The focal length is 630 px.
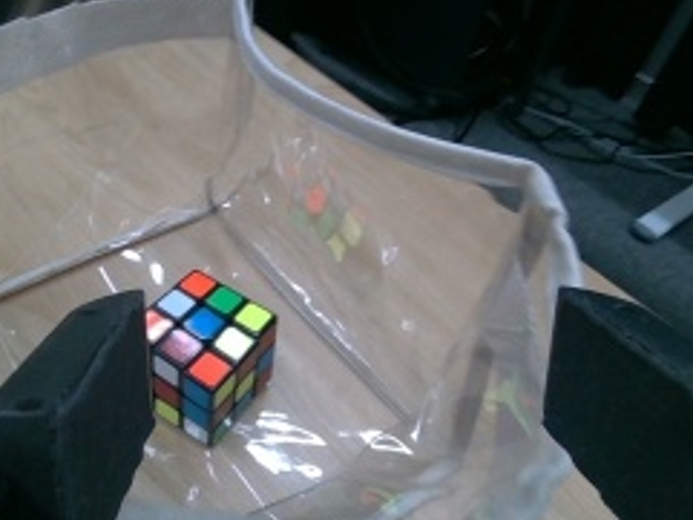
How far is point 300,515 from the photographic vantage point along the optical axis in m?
0.301

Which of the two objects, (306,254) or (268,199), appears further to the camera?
(268,199)

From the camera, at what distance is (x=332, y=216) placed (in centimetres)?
46.7

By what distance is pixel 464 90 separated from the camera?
182.0 cm

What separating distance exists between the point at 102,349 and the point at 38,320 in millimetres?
310

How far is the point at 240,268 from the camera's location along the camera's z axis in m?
0.411

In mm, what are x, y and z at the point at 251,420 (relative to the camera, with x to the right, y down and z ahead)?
(-52, 88, 335)

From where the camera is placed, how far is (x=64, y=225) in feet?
1.322

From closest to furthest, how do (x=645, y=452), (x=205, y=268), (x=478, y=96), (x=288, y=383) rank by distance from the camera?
1. (x=645, y=452)
2. (x=288, y=383)
3. (x=205, y=268)
4. (x=478, y=96)

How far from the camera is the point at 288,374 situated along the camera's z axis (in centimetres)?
36.1

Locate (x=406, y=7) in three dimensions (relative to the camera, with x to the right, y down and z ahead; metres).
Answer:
(0.153, -0.659, 1.675)

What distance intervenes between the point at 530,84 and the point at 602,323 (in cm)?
173.2

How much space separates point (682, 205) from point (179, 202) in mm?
1673

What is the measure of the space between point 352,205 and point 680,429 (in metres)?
0.416

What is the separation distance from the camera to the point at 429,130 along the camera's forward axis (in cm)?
182.7

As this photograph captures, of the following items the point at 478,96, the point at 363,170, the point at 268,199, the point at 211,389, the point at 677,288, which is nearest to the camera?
the point at 211,389

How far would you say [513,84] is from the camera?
1.908 m

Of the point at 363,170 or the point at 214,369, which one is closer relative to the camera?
the point at 214,369

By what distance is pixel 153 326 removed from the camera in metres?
0.294

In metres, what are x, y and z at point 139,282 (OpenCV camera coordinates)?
(-0.130, 0.015, 0.383)

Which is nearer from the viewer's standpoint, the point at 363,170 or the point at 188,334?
the point at 188,334

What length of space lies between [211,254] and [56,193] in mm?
119

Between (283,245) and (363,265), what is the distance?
0.058 meters
